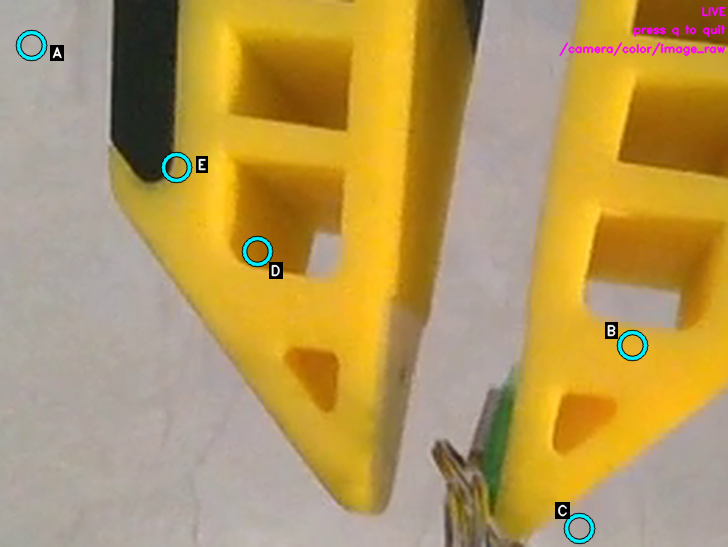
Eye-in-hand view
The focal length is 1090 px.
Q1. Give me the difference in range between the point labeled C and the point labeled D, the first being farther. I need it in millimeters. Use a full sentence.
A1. The depth of the point labeled C minus the depth of the point labeled D comes out to 263 mm.

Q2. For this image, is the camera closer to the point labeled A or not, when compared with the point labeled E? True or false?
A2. false

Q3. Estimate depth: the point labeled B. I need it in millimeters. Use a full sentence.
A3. The image puts the point labeled B at a depth of 88 mm.

